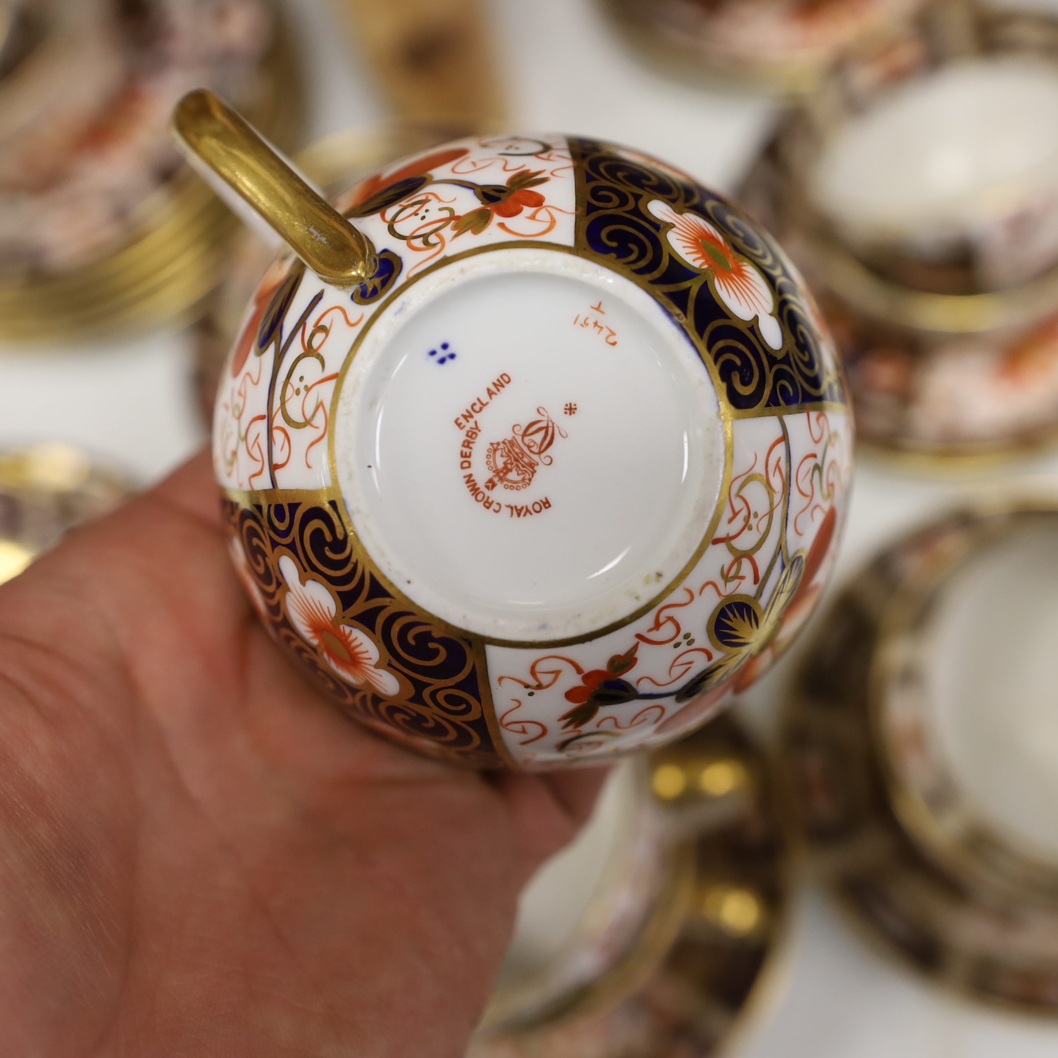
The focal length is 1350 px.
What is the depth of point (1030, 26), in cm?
33.8
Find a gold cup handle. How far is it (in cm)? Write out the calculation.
Location: (270, 189)
Edges: (178, 105), (365, 279)
Apparent size = sqrt((365 - 178)**2 + (279 - 105)**2) = 255 px
Physical size ~ 3.5 cm
Distance = focal length * physical size / apparent size = 1350 * 3.5 / 255 = 18.5 cm
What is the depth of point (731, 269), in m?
0.193
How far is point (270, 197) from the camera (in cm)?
18.1
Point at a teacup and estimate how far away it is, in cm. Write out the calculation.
Location: (522, 440)
Edges: (184, 102), (756, 673)
Apparent size = sqrt((756 - 184)**2 + (673 - 102)**2) = 808 px
Physical size ~ 11.1 cm
Distance = focal length * physical size / apparent size = 1350 * 11.1 / 808 = 18.5 cm
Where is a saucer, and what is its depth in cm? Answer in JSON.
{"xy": [1025, 774], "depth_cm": 30.3}
